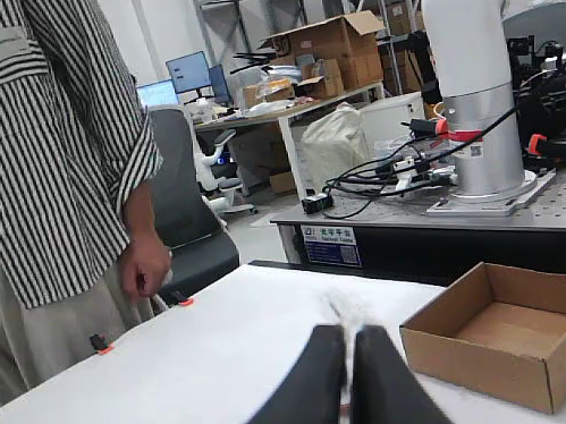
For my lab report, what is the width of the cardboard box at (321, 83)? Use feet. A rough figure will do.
Approximately 1 foot
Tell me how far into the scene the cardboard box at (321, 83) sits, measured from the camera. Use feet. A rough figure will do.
Approximately 12 feet
